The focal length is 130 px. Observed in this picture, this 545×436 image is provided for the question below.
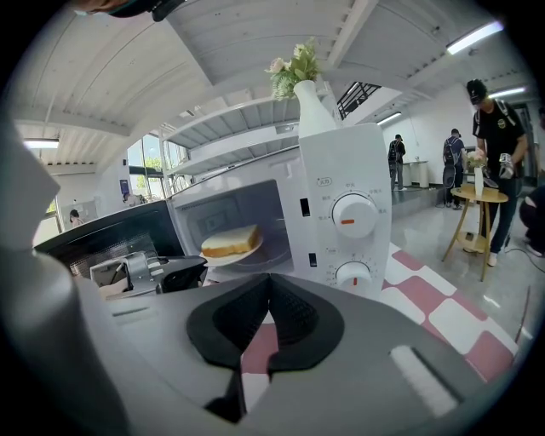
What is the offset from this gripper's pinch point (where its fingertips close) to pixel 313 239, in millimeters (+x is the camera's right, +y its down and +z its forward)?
(62, -17, 61)

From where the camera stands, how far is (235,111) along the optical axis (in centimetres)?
109.6

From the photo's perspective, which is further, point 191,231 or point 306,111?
point 191,231

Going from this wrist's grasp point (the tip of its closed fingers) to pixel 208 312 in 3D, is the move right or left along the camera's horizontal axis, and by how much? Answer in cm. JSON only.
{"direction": "left", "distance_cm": 2.5}

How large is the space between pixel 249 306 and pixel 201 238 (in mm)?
343

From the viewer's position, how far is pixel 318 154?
0.109m

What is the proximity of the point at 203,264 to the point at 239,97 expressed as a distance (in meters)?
3.460

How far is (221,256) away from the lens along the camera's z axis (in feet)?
0.789

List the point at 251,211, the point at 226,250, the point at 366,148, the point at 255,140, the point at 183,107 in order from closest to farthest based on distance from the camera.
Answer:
the point at 366,148, the point at 226,250, the point at 251,211, the point at 255,140, the point at 183,107

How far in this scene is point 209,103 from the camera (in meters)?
2.175

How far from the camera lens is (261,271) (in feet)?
0.860

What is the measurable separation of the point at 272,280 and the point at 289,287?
17 millimetres

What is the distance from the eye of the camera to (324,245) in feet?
0.436

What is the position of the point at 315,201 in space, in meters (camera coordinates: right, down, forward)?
(0.042, -0.012, 0.124)

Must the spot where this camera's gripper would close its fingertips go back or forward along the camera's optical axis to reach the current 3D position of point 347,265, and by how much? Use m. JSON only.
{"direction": "forward", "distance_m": 0.020}

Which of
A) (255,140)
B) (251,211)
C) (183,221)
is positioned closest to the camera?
(183,221)

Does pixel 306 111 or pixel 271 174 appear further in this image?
pixel 306 111

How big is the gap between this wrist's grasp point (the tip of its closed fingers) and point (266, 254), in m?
0.213

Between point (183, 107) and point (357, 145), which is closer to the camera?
point (357, 145)

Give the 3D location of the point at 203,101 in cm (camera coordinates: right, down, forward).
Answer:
(-112.1, -179.8, 154.4)

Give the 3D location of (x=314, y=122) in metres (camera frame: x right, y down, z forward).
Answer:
(0.095, -0.205, 0.249)

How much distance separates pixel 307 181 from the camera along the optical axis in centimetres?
12.1

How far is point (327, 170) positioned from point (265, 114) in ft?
5.378

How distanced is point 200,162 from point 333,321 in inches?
59.50

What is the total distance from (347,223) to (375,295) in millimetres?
123

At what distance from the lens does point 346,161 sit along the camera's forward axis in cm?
10.2

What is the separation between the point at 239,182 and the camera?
0.185m
